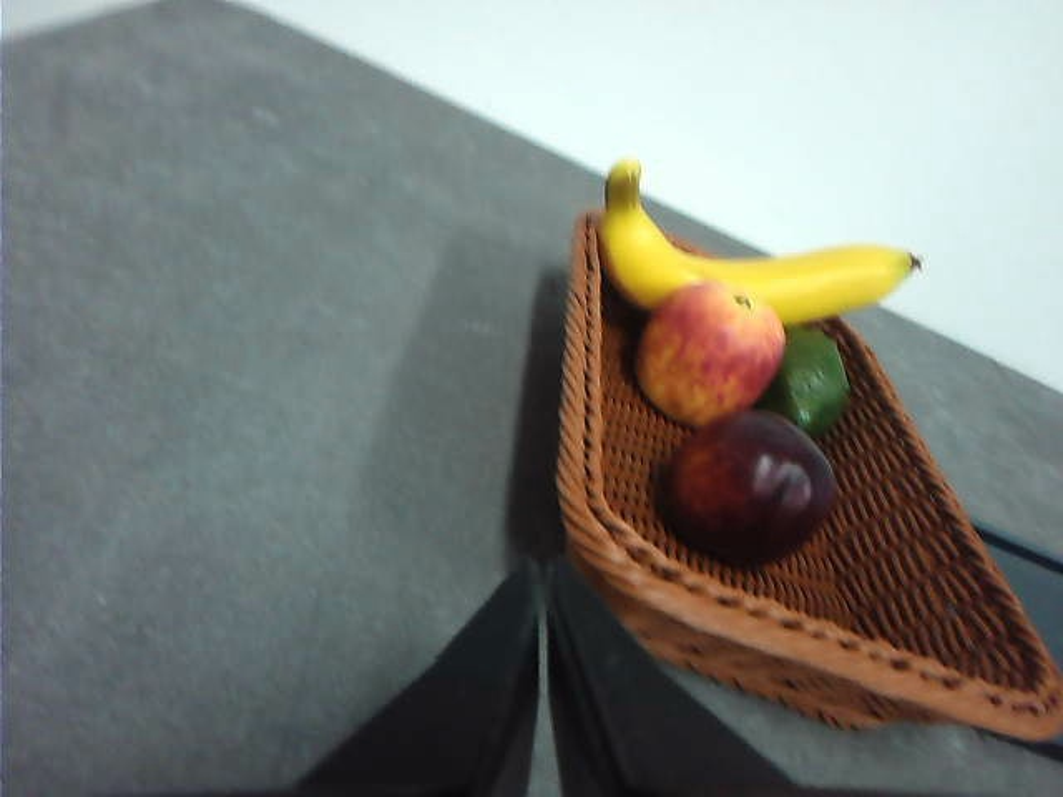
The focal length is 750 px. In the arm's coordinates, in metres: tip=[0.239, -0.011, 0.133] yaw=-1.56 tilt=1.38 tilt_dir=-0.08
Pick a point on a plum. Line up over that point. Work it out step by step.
Plum: pixel (751, 482)
Spot straight below the gripper: below the picture
Error right in the picture ≈ 0.106 m
Error up in the picture ≈ 0.133 m
Picture right, in the arm's axes = (cos(yaw), sin(yaw)) = (cos(-1.56), sin(-1.56)) = (0.011, -1.000)
Picture up, in the arm's axes = (-sin(yaw), cos(yaw)) = (1.000, 0.011)
Move = error right × picture right + error up × picture up = 0.106 × (0.011, -1.000) + 0.133 × (1.000, 0.011) = (0.134, -0.105) m
Target = tip + move = (0.239, -0.011) + (0.134, -0.105) = (0.373, -0.116) m
Length of the move = √(0.134² + (-0.105)²) = 0.170 m
Already lined up (within 0.02 m)? 0.170 ≥ 0.02, so no
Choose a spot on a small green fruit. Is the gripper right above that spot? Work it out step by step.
Small green fruit: pixel (813, 379)
Spot straight below the gripper: below the picture
Error right in the picture ≈ 0.173 m
Error up in the picture ≈ 0.246 m
Picture right, in the arm's axes = (cos(yaw), sin(yaw)) = (cos(-1.56), sin(-1.56)) = (0.011, -1.000)
Picture up, in the arm's axes = (-sin(yaw), cos(yaw)) = (1.000, 0.011)
Move = error right × picture right + error up × picture up = 0.173 × (0.011, -1.000) + 0.246 × (1.000, 0.011) = (0.248, -0.170) m
Target = tip + move = (0.239, -0.011) + (0.248, -0.170) = (0.487, -0.181) m
Length of the move = √(0.248² + (-0.170)²) = 0.301 m
Lined up (within 0.02 m)? 0.301 ≥ 0.02, so no
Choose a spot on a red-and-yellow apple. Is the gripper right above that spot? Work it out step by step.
Red-and-yellow apple: pixel (710, 352)
Spot straight below the gripper: below the picture
Error right in the picture ≈ 0.105 m
Error up in the picture ≈ 0.224 m
Picture right, in the arm's axes = (cos(yaw), sin(yaw)) = (cos(-1.56), sin(-1.56)) = (0.011, -1.000)
Picture up, in the arm's axes = (-sin(yaw), cos(yaw)) = (1.000, 0.011)
Move = error right × picture right + error up × picture up = 0.105 × (0.011, -1.000) + 0.224 × (1.000, 0.011) = (0.225, -0.103) m
Target = tip + move = (0.239, -0.011) + (0.225, -0.103) = (0.464, -0.114) m
Length of the move = √(0.225² + (-0.103)²) = 0.247 m
Lined up (within 0.02 m)? 0.247 ≥ 0.02, so no
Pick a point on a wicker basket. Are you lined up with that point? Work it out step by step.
Wicker basket: pixel (783, 640)
Spot straight below the gripper: below the picture
Error right in the picture ≈ 0.100 m
Error up in the picture ≈ 0.061 m
Picture right, in the arm's axes = (cos(yaw), sin(yaw)) = (cos(-1.56), sin(-1.56)) = (0.011, -1.000)
Picture up, in the arm's axes = (-sin(yaw), cos(yaw)) = (1.000, 0.011)
Move = error right × picture right + error up × picture up = 0.100 × (0.011, -1.000) + 0.061 × (1.000, 0.011) = (0.062, -0.099) m
Target = tip + move = (0.239, -0.011) + (0.062, -0.099) = (0.301, -0.110) m
Length of the move = √(0.062² + (-0.099)²) = 0.117 m
Lined up (within 0.02 m)? 0.117 ≥ 0.02, so no
